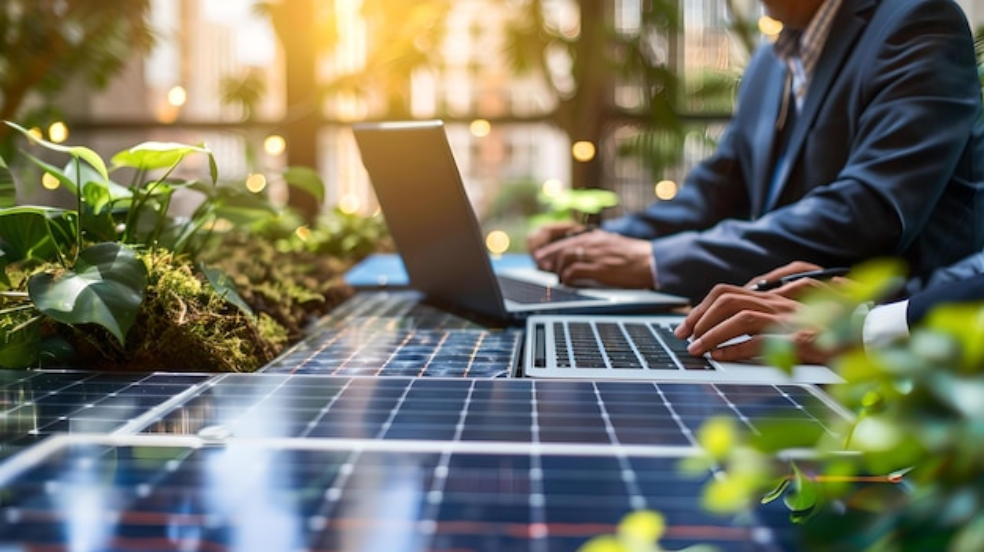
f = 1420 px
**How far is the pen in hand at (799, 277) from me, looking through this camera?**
approx. 1.38 metres

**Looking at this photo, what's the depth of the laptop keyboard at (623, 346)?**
approx. 1.27 metres

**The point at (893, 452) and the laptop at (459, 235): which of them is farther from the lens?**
the laptop at (459, 235)

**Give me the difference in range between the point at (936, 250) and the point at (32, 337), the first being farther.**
approx. 0.46 metres

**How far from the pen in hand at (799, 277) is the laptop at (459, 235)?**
approx. 0.34 metres

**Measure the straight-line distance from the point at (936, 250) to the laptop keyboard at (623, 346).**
approx. 0.55 metres

